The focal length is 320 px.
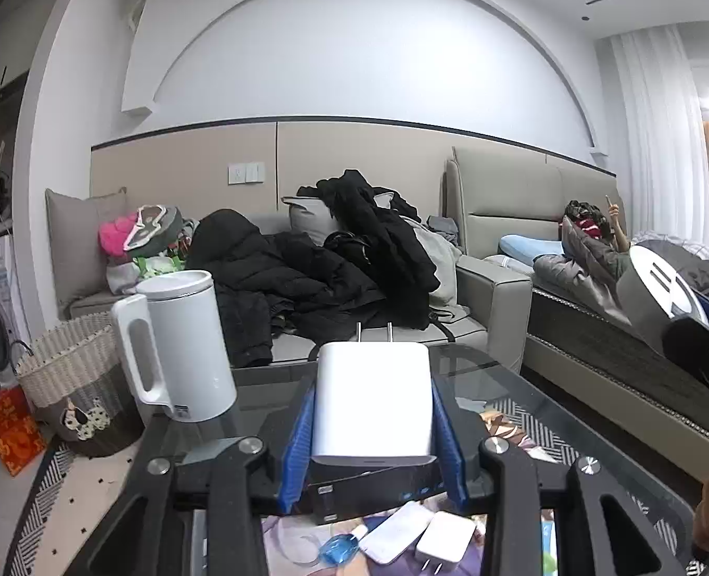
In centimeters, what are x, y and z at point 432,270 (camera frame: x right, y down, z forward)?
(24.2, -5.7, 97.8)

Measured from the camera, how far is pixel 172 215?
1161 mm

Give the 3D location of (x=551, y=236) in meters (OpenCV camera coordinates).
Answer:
(1.190, -0.325, 1.661)

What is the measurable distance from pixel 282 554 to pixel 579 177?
253.9 centimetres

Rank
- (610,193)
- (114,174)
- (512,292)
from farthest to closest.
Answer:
(610,193) → (114,174) → (512,292)

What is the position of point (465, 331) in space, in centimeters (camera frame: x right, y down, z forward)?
(36.6, 14.2, 100.3)

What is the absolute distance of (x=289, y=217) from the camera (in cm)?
125.1

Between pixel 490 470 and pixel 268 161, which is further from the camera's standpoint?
pixel 268 161

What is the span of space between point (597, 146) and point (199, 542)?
3.031 meters

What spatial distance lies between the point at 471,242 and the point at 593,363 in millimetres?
855

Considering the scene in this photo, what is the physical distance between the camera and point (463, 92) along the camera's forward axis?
5.084 ft

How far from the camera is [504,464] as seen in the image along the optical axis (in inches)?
2.55

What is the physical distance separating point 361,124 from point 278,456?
1.614 meters

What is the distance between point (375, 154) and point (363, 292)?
2.805 feet

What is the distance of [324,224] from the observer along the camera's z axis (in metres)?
1.180

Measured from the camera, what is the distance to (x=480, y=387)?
52.5cm

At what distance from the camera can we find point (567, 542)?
44 millimetres

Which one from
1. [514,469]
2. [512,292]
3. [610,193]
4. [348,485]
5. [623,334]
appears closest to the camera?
[514,469]

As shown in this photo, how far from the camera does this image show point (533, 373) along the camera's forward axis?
114.7cm

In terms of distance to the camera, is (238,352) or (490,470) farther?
(238,352)

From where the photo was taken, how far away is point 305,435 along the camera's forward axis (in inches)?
3.56

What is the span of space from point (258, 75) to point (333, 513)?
5.584 feet

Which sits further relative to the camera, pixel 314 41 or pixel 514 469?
pixel 314 41
